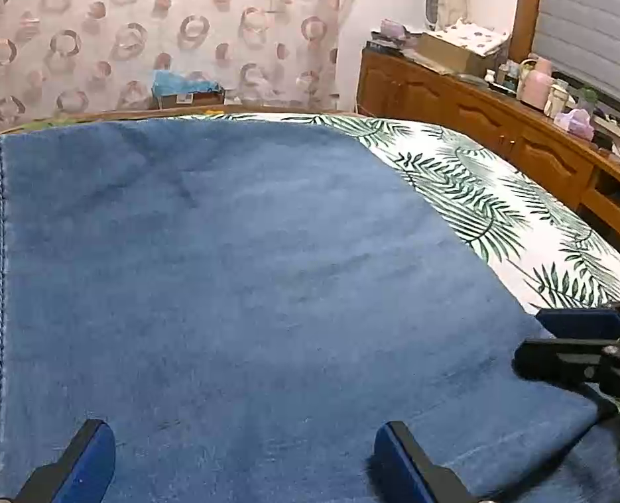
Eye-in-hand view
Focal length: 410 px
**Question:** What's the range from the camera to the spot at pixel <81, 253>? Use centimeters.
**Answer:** About 15.1 cm.

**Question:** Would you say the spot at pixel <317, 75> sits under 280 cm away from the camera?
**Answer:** yes

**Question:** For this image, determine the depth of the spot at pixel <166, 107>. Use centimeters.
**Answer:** 169.7 cm or so.

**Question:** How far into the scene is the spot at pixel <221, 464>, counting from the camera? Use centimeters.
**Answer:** Its depth is about 9.9 cm.

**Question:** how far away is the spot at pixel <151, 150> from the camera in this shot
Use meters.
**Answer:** The spot at pixel <151, 150> sits about 0.206 m away.

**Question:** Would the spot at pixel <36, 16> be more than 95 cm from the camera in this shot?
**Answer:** yes

